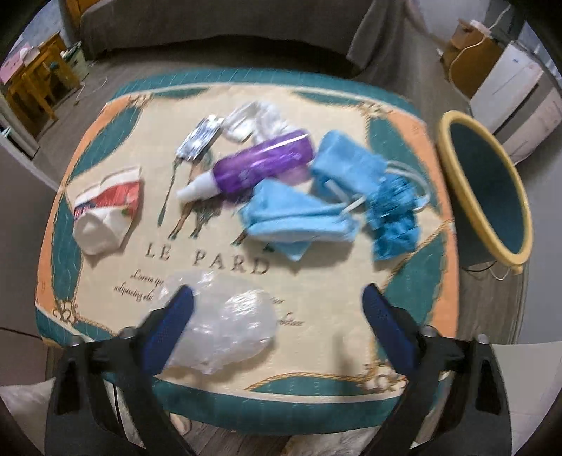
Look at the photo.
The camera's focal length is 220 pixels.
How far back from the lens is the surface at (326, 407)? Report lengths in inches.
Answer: roughly 4.9 inches
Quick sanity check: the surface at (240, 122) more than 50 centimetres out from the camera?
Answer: no
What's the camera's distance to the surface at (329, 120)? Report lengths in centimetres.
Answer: roughly 22.0 centimetres
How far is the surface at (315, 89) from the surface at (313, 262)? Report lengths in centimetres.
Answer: roughly 21.5 centimetres
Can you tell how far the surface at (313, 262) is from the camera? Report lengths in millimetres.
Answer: roughly 171 millimetres
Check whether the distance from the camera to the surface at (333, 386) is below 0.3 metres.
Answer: yes
